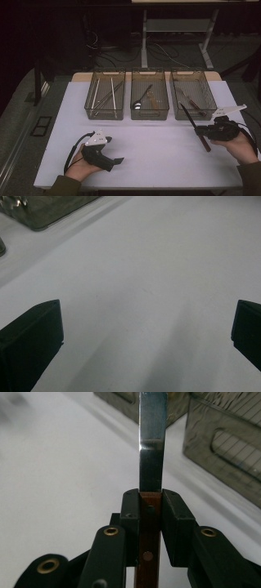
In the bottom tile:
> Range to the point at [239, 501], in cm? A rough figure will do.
Around 17 cm.
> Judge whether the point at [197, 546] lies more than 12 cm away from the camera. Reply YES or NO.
NO
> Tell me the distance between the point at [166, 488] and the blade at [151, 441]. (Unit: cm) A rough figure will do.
The distance is about 11 cm.
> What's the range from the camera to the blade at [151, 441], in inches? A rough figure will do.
About 3 in from the camera.
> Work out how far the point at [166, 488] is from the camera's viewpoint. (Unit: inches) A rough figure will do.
About 8 in.
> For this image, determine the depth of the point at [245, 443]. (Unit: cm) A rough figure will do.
It's about 20 cm away.
